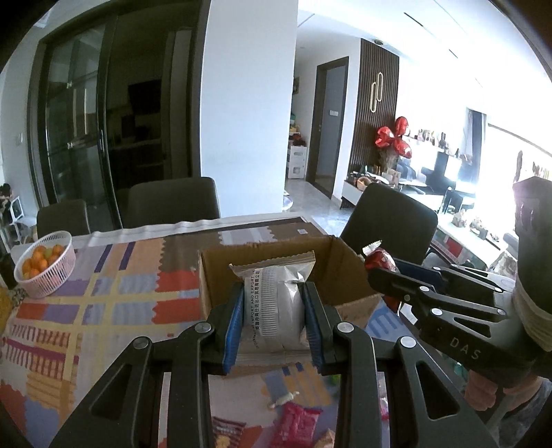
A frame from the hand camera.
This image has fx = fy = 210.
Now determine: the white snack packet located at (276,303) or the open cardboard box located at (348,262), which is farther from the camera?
open cardboard box

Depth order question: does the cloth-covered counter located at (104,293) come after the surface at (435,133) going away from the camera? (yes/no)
No

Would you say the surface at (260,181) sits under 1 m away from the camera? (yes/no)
No

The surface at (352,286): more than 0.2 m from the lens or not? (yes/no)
Yes

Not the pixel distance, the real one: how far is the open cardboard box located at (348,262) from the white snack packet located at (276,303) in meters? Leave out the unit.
0.257

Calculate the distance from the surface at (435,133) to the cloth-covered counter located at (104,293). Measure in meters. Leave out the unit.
4.012

